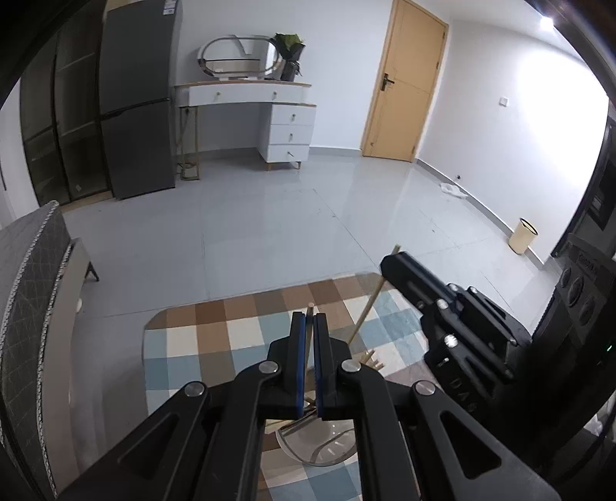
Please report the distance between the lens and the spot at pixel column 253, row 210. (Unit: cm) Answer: It's 131.6cm away.
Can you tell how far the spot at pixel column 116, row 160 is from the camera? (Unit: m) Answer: It's 1.039m away.
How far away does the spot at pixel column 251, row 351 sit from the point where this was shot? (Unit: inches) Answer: 15.1in from the camera.
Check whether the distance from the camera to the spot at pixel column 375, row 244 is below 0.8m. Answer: No.
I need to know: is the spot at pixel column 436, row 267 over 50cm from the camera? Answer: Yes.
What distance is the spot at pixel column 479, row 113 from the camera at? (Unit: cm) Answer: Looks like 169.7cm.
